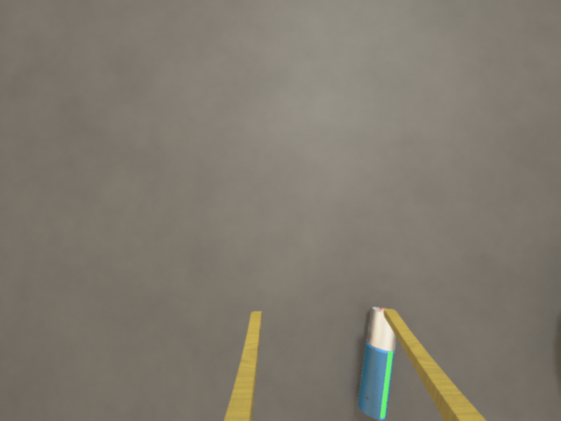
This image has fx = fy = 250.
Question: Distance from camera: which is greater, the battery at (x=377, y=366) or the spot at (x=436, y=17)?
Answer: the spot at (x=436, y=17)

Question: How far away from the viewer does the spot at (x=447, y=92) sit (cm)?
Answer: 20.8 cm

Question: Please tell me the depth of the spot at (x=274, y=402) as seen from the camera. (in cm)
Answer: 18.1 cm

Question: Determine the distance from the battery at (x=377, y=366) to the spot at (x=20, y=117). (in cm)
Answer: 35.2 cm

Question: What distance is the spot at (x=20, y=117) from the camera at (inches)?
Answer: 8.8 in

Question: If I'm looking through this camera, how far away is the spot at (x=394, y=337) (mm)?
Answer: 168 mm

